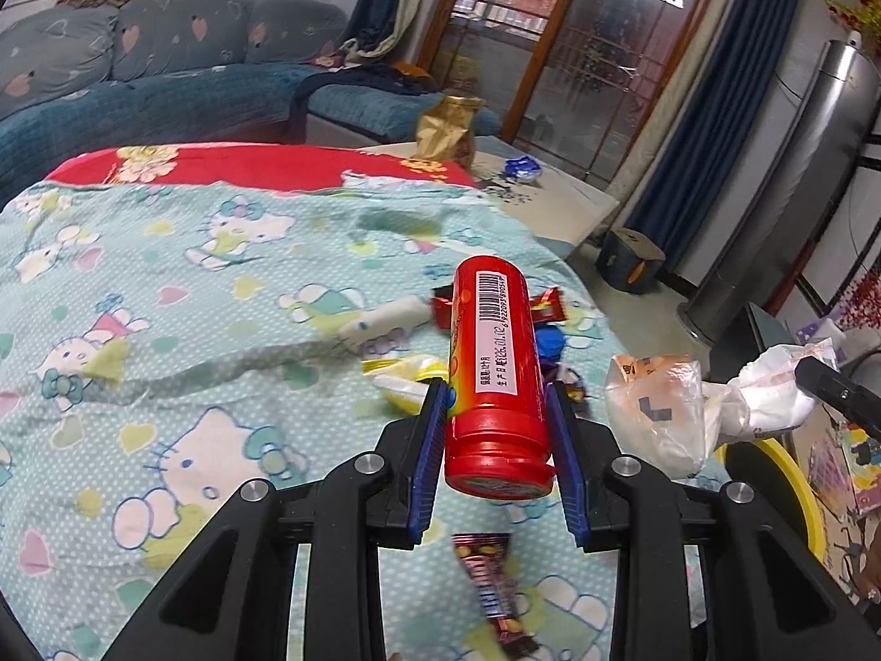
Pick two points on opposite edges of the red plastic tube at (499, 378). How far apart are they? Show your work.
Real size ~ 2.9 cm
Endpoints: (449, 378), (541, 378)
Size in pixels = 541 - 449 = 92 px
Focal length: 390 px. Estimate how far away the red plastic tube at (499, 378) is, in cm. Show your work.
Depth = focal length * real size / size in pixels = 390 * 2.9 / 92 = 12.3 cm
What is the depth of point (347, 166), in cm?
55.3
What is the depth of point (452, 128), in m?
1.01
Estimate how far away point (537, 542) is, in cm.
20.4
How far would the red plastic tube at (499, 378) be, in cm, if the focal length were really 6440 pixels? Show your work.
Depth = focal length * real size / size in pixels = 6440 * 2.9 / 92 = 203.0 cm
